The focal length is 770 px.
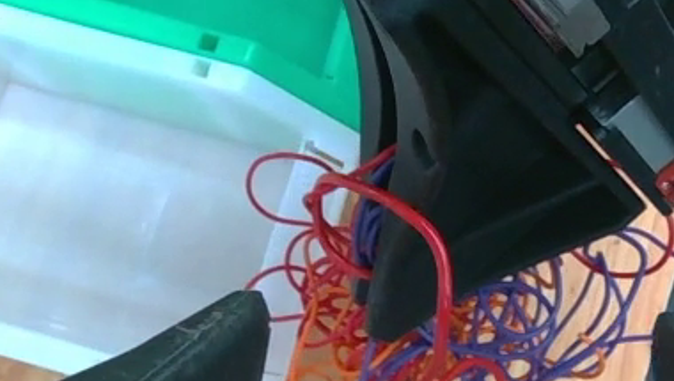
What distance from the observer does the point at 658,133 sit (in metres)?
0.15

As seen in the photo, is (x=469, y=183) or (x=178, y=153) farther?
(x=178, y=153)

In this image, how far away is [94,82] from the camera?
337 mm

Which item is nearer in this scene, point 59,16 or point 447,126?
point 447,126

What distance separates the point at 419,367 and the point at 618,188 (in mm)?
102

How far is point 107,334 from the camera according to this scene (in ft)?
1.15

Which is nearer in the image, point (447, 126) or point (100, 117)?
point (447, 126)

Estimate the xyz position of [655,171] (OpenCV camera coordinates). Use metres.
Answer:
(0.069, -0.004, 0.159)

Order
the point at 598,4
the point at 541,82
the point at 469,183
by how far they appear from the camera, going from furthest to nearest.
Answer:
the point at 469,183, the point at 541,82, the point at 598,4

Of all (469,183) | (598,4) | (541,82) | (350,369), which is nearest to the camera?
(598,4)

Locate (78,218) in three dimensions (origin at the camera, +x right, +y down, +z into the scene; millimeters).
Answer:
(-114, 13, 365)

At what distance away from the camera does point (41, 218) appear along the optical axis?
0.37m

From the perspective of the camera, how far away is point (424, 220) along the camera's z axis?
0.17 metres

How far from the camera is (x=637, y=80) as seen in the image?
12.8 centimetres

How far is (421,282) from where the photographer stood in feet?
0.63

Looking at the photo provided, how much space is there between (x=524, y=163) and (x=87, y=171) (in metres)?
0.26

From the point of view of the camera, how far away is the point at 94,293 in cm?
35.7

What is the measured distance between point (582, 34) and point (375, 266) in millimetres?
95

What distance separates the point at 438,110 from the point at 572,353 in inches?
8.62

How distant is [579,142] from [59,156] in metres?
0.28

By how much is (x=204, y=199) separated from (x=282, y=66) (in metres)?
0.09

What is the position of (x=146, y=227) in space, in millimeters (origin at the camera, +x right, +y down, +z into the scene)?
(-84, 17, 361)

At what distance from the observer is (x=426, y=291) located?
0.635 ft
